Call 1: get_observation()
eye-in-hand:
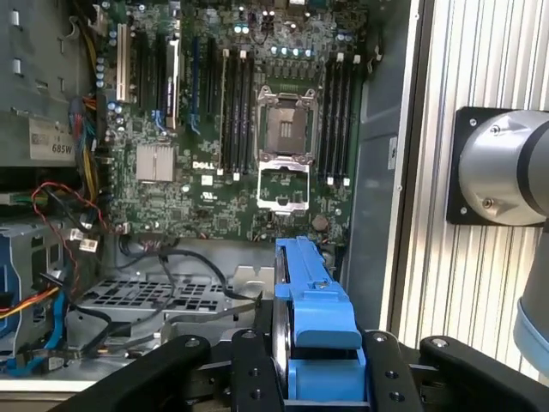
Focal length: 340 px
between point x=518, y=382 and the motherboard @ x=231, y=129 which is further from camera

motherboard @ x=231, y=129

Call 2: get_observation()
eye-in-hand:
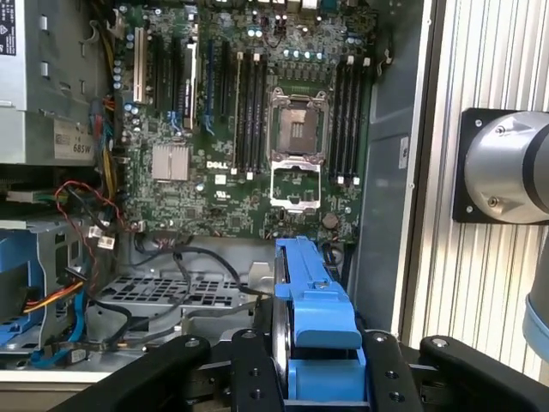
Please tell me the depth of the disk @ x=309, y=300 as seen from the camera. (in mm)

112

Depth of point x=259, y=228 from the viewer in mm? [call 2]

452

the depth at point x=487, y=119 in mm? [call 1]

456

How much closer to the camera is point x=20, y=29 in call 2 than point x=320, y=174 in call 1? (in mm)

162

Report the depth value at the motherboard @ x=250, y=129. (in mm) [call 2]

432

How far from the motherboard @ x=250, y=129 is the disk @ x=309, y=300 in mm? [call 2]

350

